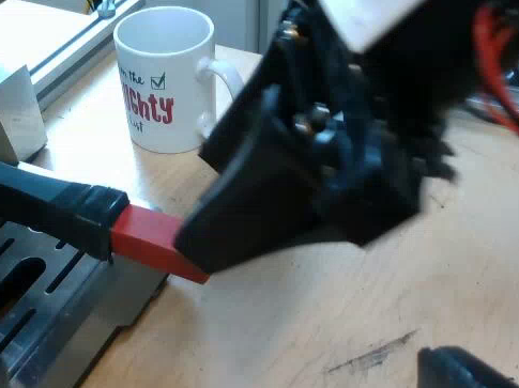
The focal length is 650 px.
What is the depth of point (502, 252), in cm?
46.8
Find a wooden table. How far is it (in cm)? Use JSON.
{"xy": [278, 367], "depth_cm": 40.7}
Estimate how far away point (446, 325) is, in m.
0.425
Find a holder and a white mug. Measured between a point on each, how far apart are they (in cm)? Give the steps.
Holder: at (11, 187), depth ≈ 29.2 cm
White mug: at (167, 79), depth ≈ 50.8 cm
Gap in the image plane ≈ 12.2 cm
Depth gap = 50.8 − 29.2 = 21.6 cm
Straight-line distance = √(gap in the image plane² + depth gap²) = √(12.2² + 21.6²) = 24.8 cm
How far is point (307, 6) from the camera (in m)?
0.206
